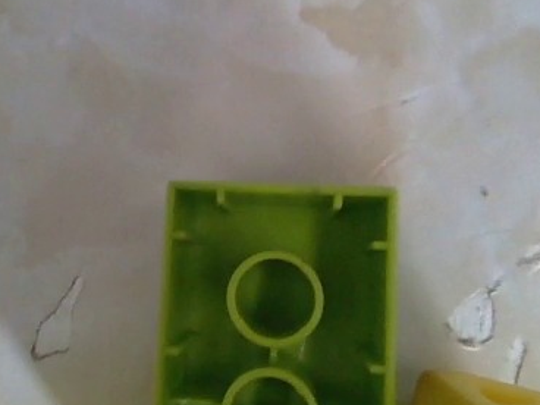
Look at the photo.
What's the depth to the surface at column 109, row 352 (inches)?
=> ~4.0 in.
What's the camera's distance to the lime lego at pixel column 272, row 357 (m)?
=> ~0.085 m.
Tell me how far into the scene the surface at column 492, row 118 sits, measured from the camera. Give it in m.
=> ~0.103 m.
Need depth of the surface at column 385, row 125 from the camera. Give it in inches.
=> ~4.1 in.
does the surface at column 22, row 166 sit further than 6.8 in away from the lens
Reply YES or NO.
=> NO.
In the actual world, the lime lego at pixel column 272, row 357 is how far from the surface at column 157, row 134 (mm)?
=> ~46 mm.
